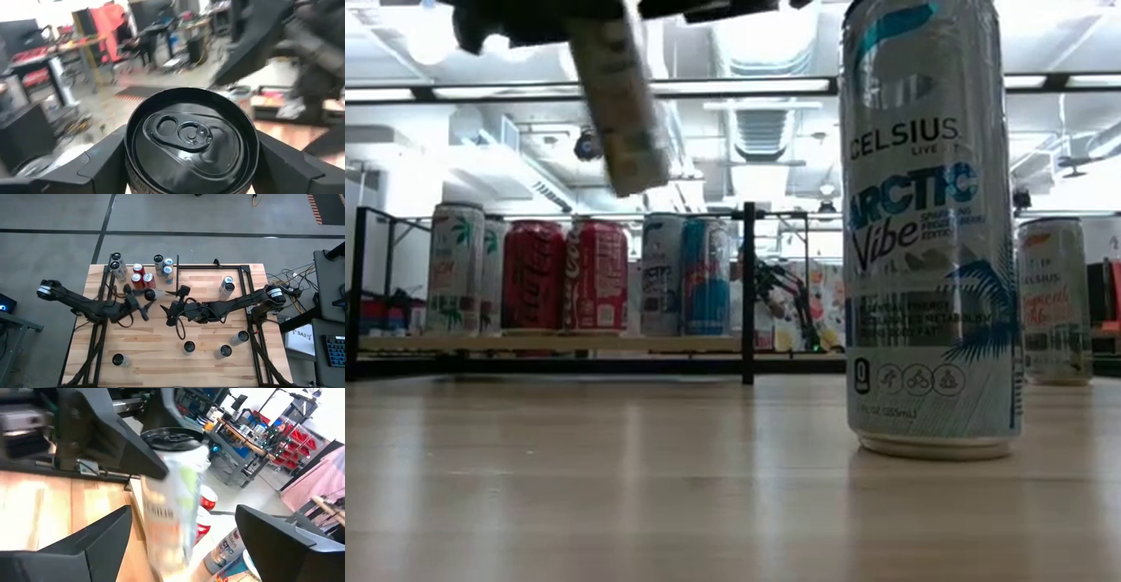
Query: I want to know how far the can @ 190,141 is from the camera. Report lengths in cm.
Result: The can @ 190,141 sits about 8.5cm away.
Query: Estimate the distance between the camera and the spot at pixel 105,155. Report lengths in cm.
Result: Looks like 7.2cm.
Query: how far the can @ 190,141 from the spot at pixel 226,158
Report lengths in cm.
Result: Close to 1.5cm.
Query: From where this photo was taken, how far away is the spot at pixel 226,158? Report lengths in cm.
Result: 8.2cm or so.
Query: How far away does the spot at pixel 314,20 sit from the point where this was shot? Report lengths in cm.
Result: It's roughly 15.4cm from the lens.
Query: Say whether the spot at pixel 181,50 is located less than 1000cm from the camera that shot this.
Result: Yes.
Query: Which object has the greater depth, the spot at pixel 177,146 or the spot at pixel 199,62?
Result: It's the spot at pixel 199,62.
